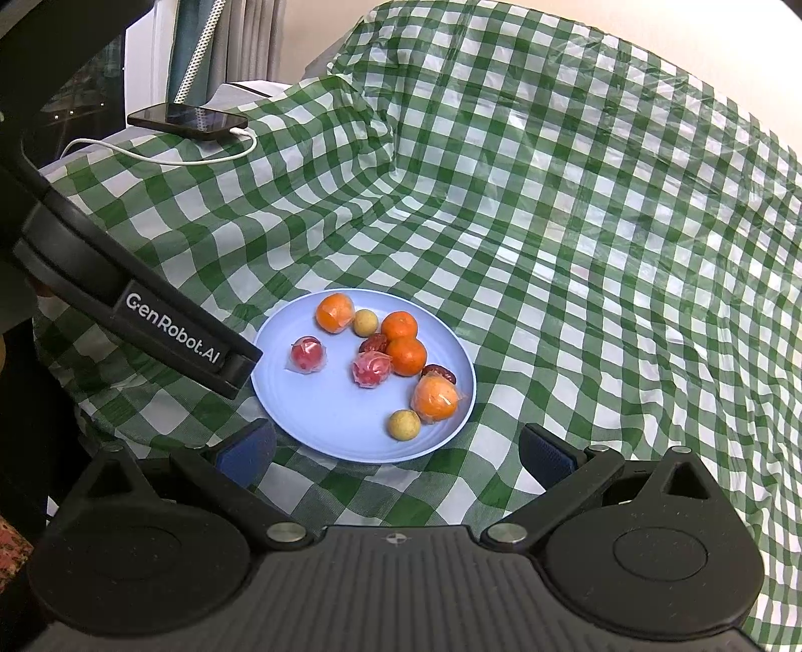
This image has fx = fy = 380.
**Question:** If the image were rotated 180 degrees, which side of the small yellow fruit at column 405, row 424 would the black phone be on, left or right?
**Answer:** Right.

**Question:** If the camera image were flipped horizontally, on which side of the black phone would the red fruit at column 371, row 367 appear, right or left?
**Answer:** Left.

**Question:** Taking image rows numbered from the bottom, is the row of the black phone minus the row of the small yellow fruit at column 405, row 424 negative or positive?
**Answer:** Positive.

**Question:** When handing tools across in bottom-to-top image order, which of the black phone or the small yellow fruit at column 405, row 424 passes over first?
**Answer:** The small yellow fruit.

